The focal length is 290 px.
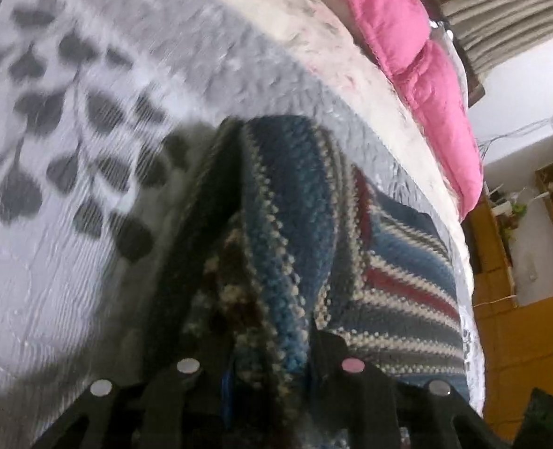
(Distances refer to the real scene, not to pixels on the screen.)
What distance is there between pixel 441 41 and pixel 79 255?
1306mm

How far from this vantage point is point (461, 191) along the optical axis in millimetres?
927

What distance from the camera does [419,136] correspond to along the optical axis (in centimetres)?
68.2

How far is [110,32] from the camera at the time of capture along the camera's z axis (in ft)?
0.405

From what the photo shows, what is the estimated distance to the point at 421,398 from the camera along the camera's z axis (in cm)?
6.4

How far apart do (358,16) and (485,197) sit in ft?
6.727

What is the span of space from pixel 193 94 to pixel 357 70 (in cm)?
31.8

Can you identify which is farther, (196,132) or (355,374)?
(196,132)

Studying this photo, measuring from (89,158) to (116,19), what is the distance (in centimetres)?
11.2

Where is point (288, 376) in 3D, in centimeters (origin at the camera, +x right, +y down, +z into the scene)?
(0.4, 4.9, 8.4)

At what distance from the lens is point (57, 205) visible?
0.084m

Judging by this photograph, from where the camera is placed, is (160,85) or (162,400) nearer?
(162,400)

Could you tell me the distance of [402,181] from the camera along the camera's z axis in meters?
0.381

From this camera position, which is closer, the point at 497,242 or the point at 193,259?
the point at 193,259

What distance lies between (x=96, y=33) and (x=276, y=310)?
6.83 inches

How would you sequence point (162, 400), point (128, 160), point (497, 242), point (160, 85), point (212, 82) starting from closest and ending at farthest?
point (162, 400) → point (128, 160) → point (160, 85) → point (212, 82) → point (497, 242)

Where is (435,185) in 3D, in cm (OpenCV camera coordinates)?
(39.6, -10.2, 64.0)

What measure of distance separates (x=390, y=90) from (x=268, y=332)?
2.266 ft

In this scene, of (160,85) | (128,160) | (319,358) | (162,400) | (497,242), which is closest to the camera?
(162,400)

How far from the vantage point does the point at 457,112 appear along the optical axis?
72.6 cm

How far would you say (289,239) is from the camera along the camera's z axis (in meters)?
0.106

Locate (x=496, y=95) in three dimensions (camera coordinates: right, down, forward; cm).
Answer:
(152.7, -92.5, 141.1)

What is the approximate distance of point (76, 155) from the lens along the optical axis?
0.094 m
